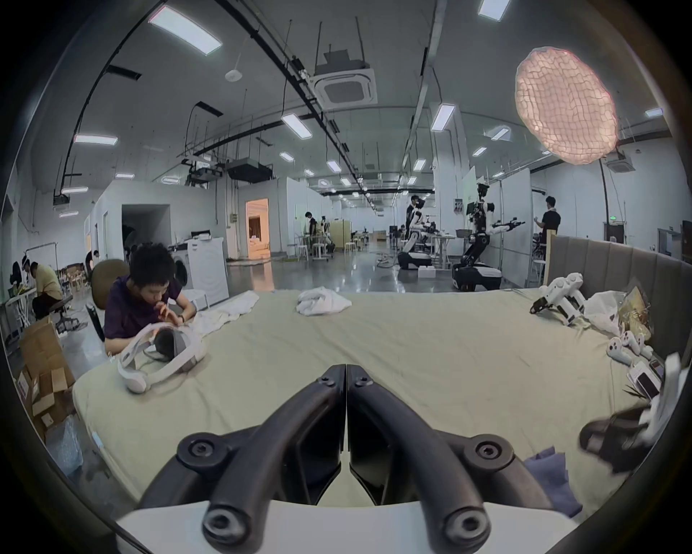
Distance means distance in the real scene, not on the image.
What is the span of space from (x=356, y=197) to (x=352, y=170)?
1.154 meters

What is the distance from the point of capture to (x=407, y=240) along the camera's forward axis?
435.3 cm

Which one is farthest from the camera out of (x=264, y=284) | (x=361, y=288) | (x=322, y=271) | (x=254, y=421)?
(x=322, y=271)

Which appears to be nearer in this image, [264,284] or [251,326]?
[251,326]

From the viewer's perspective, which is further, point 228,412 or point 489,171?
point 489,171

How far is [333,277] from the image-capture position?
3.876 metres

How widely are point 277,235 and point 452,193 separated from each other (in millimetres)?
5880

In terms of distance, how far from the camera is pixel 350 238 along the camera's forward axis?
274.16 inches

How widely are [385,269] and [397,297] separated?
341.8 centimetres

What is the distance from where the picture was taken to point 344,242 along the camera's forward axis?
7002 mm

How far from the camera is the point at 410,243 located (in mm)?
4118

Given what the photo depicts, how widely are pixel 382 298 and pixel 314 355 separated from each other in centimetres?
55.6

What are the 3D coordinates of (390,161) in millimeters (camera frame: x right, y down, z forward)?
(1709, -4558, 7061)

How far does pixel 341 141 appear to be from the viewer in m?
6.485

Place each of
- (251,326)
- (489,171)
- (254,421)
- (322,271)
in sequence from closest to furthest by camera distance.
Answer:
(254,421), (251,326), (322,271), (489,171)

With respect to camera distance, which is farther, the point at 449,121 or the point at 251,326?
the point at 449,121

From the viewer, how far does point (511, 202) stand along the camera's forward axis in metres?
2.393

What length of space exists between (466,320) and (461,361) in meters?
0.286

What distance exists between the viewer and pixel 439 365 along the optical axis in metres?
0.447

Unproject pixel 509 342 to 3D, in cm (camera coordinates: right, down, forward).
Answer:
(51.3, 20.4, 48.8)

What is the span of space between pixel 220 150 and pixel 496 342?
8327 mm

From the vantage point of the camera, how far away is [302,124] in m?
3.708

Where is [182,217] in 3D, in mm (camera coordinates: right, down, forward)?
(-5325, -1952, 5042)
